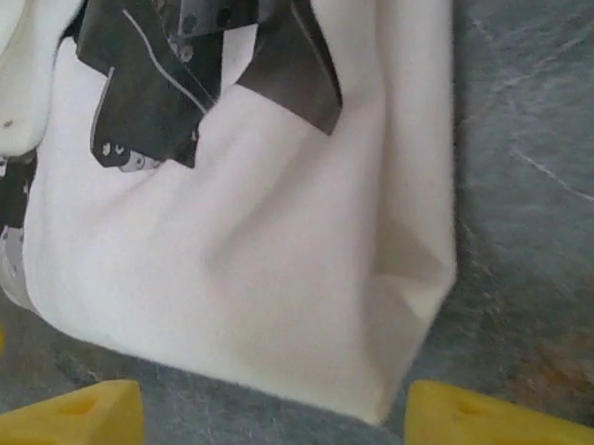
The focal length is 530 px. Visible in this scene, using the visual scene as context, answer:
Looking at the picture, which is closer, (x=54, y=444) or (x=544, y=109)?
(x=54, y=444)

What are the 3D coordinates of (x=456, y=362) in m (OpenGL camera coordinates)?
(0.033, -0.029, -0.112)

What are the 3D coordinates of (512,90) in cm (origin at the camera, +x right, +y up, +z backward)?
(4.1, 2.5, -10.1)

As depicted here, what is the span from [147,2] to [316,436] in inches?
4.59

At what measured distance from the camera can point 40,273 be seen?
0.164 m

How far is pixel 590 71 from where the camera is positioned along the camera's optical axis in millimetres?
92

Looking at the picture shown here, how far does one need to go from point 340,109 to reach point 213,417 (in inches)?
4.39

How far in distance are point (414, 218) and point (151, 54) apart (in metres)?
0.071

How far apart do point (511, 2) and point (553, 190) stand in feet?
0.120

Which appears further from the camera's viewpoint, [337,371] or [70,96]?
[70,96]

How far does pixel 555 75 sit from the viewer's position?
0.096 meters

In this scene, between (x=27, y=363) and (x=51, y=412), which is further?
(x=27, y=363)

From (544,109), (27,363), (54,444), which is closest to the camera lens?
(54,444)

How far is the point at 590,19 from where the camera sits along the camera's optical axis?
92 mm

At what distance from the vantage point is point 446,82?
0.108 meters

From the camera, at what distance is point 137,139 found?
12.4cm

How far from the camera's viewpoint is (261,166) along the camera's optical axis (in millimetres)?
101

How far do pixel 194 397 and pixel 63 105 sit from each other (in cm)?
10.1

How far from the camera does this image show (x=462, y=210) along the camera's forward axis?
109 mm

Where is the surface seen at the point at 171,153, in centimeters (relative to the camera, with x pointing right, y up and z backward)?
(-2.8, 1.5, -11.6)

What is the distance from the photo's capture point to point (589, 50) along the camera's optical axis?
92mm

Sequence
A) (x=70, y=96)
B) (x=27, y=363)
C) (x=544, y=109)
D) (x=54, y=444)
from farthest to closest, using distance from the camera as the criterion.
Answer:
1. (x=27, y=363)
2. (x=70, y=96)
3. (x=544, y=109)
4. (x=54, y=444)

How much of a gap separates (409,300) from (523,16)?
58 mm
